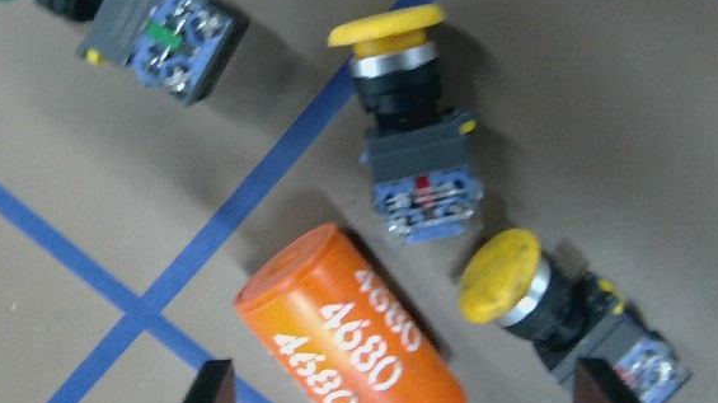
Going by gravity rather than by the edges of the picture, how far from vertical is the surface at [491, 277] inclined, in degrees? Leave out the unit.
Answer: 9
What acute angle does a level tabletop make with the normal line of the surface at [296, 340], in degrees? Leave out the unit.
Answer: 80
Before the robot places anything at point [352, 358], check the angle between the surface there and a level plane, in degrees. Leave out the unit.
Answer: 13
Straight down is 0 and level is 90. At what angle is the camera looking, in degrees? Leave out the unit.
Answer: 15
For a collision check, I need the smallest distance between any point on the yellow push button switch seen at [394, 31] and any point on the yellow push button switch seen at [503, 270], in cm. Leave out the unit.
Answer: 7.3
